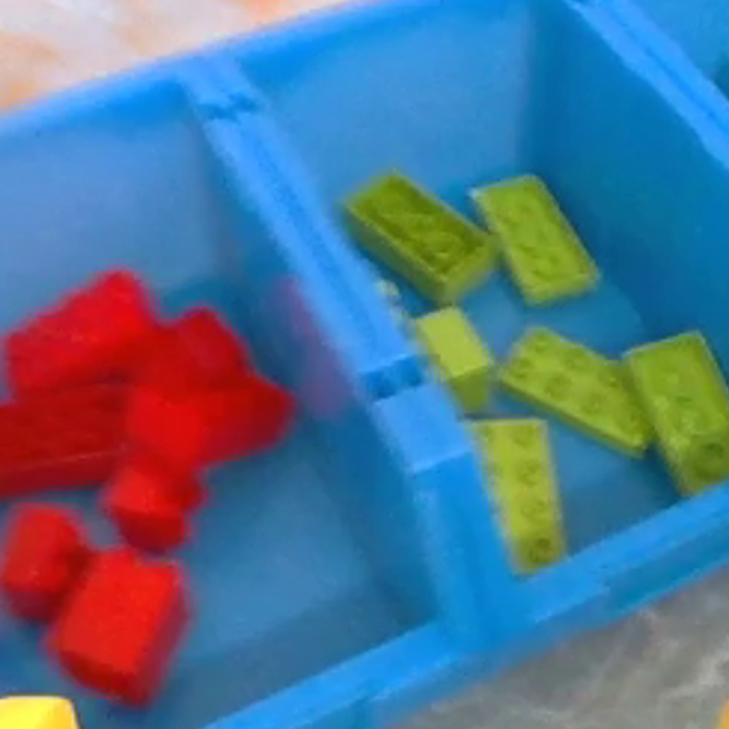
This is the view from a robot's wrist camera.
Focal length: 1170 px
Which way, right or left, would the red legos at (111, 453) travel in the picture if someone kicked it straight at the yellow-green legos at (572, 385)? right
Turned upside down by a half turn, would the image show the yellow-green legos at (572, 385) in its right half? no
